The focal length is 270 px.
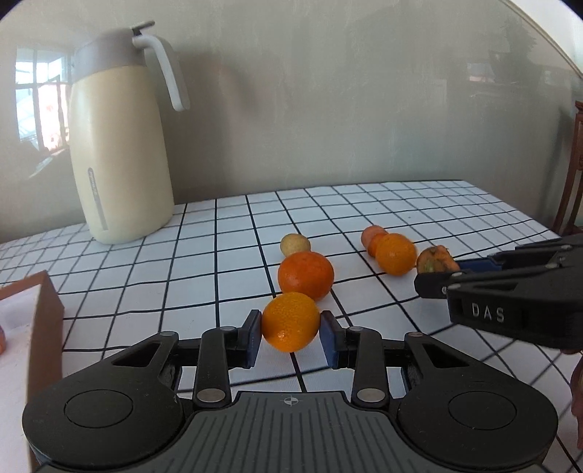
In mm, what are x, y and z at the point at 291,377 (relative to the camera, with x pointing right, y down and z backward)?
(0, 77, -155)

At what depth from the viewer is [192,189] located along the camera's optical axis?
1.389 feet

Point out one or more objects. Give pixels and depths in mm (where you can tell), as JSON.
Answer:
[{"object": "cream thermos jug", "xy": [121, 145], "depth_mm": 246}, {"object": "small tan round fruit", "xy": [294, 245]}, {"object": "small yellow-orange tangerine", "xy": [290, 322], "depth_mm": 135}, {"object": "darker orange tangerine", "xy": [305, 275], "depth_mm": 193}, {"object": "brown-walled box", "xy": [43, 309]}]

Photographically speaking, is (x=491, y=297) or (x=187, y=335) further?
(x=187, y=335)

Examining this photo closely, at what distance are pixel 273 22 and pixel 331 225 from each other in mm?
335

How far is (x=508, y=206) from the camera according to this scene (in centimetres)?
38.5

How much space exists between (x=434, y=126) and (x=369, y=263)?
399 mm

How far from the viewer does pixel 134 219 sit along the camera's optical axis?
28.8 centimetres

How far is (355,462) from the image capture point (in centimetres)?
3.9

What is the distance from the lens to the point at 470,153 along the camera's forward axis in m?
0.509

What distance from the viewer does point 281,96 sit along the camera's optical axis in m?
0.382

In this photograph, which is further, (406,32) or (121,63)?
(406,32)

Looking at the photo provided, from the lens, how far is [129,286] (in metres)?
0.229

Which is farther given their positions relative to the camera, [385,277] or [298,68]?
[298,68]

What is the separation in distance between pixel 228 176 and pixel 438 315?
368mm

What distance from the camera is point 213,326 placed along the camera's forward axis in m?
0.190

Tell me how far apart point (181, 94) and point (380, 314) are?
0.299 meters

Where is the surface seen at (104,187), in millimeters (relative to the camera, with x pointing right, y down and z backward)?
(-212, -72, -252)
